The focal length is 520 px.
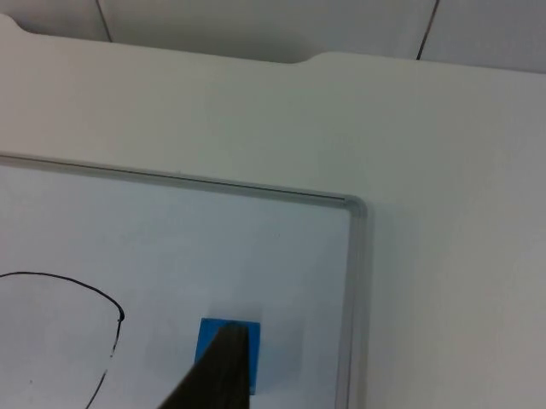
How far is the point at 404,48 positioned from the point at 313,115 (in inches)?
5.68

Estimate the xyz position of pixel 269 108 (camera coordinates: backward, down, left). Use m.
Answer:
(-0.608, -0.130, 0.004)

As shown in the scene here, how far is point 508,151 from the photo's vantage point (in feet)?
1.905

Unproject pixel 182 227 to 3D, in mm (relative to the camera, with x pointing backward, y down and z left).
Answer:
(-526, 8, 91)

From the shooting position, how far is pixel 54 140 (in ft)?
1.905

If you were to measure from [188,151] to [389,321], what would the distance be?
0.916 feet

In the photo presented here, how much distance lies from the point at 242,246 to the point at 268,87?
216 mm

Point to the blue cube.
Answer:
(254, 346)

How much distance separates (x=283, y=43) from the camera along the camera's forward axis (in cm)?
65.3

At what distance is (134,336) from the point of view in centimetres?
47.1

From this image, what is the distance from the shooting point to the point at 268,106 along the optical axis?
0.609m

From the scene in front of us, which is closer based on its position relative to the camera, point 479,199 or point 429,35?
point 479,199

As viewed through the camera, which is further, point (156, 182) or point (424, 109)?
point (424, 109)

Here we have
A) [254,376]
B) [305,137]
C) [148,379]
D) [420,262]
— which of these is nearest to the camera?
[254,376]

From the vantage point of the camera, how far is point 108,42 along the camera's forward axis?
686mm

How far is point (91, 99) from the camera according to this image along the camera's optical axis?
2.001 ft

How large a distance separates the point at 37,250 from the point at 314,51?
0.399 m

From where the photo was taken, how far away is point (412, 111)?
607 millimetres
